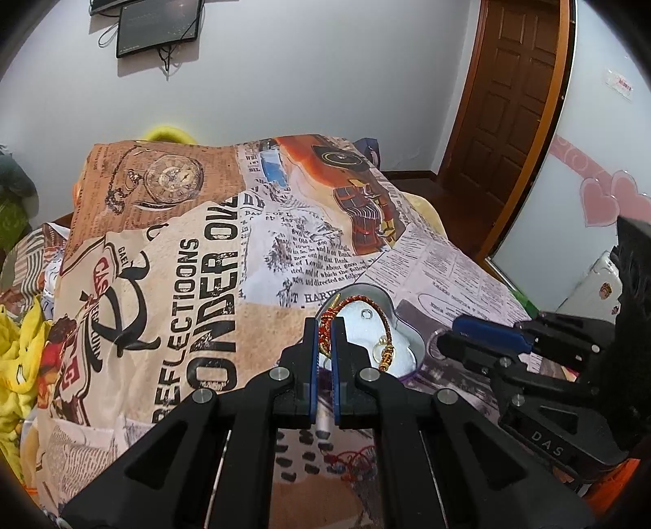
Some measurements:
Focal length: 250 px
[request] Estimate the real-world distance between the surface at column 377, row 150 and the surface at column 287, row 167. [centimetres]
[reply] 95.9 centimetres
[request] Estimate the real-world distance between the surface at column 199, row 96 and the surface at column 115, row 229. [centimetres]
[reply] 98.3 centimetres
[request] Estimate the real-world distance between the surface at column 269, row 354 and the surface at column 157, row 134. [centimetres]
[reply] 124.9 centimetres
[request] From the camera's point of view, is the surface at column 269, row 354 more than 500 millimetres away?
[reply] No
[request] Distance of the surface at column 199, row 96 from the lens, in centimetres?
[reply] 89.9 centimetres
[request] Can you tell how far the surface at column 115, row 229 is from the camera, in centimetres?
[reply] 31.0 centimetres
